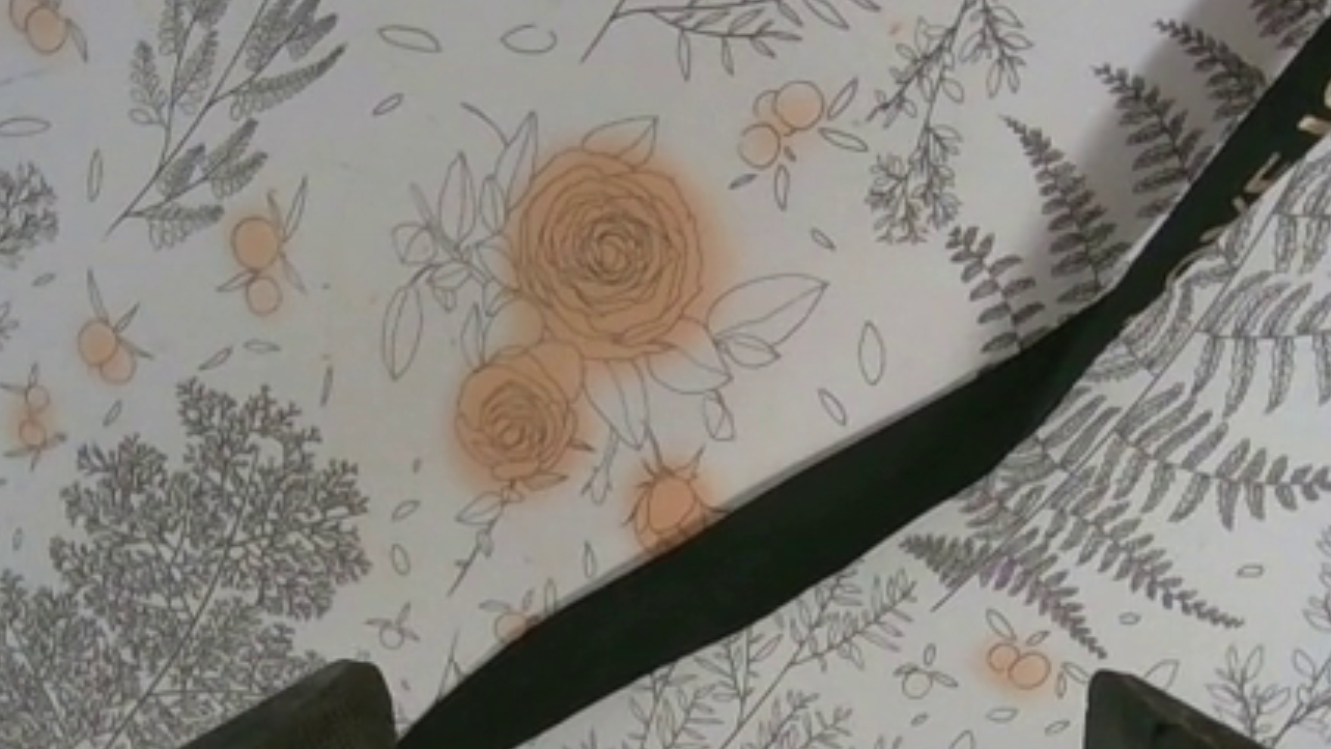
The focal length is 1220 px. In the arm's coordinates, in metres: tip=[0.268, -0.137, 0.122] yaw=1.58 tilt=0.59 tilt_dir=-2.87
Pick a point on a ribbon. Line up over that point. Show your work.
Ribbon: at (828, 492)
Where the gripper would land: (832, 470)
Offset right in the picture: about -0.001 m
Offset up in the picture: about -0.005 m
Picture right, in the arm's axes = (cos(yaw), sin(yaw)) = (cos(1.58), sin(1.58)) = (-0.009, 1.000)
Picture up, in the arm's axes = (-sin(yaw), cos(yaw)) = (-1.000, -0.009)
Move = offset right * picture right + offset up * picture up = -0.001 * (-0.009, 1.000) + (-0.005) * (-1.000, -0.009) = (0.005, -0.001) m
New position = tip + move = (0.268, -0.137) + (0.005, -0.001) = (0.273, -0.138) m
Distance to move = sqrt(0.005^2 + (-0.001)^2) = 0.005 m
Lined up before moving (within 0.02 m)? 0.005 < 0.02, so yes
